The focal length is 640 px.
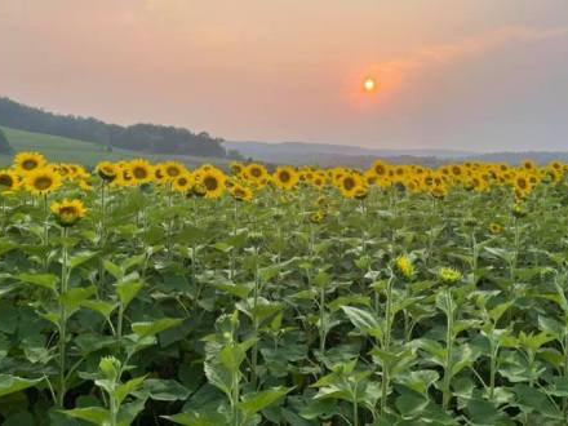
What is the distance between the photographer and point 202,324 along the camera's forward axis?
4117mm

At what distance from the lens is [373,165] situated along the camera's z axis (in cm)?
1082

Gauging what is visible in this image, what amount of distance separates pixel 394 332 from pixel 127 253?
6.63 feet

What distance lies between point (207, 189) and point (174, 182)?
29.5 inches

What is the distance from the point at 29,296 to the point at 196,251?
136 cm

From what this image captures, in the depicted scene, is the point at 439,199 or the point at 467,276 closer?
the point at 467,276

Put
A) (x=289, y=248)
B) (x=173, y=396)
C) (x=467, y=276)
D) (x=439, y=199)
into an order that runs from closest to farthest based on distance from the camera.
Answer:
(x=173, y=396)
(x=467, y=276)
(x=289, y=248)
(x=439, y=199)

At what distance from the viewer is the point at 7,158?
56663mm

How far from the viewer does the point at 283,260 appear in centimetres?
604

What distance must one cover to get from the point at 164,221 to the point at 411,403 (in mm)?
3363

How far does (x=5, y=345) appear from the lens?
9.64ft

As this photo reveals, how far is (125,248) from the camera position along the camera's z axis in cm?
485

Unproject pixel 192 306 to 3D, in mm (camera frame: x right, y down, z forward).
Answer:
(-607, 625, 4286)

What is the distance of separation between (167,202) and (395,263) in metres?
4.47

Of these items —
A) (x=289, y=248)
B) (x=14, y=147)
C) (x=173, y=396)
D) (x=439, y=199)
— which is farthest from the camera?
(x=14, y=147)

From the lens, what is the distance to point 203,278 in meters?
4.21

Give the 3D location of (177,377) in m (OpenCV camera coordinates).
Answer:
(-0.66, 1.01, 3.96)

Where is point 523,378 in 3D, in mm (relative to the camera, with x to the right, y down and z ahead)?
(1153, 799, 3070)

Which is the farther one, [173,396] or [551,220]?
[551,220]

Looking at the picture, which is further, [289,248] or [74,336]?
[289,248]

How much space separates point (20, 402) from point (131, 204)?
181 cm

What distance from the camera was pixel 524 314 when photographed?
499cm

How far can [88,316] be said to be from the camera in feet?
11.6
